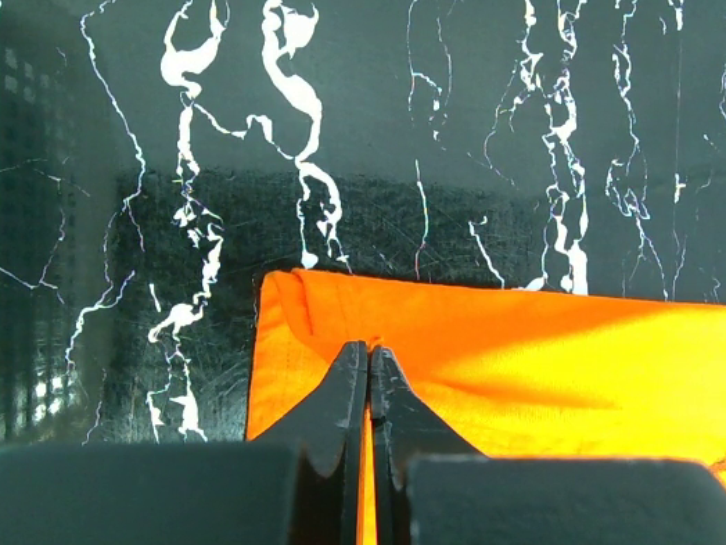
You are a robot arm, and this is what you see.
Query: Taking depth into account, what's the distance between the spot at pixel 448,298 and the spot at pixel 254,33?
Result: 14.2 cm
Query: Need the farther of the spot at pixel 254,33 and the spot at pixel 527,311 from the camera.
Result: The spot at pixel 527,311
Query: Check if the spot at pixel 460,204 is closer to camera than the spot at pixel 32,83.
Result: No
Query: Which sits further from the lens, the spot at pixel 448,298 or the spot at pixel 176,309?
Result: The spot at pixel 448,298
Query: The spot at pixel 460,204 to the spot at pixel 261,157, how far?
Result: 9.4 cm
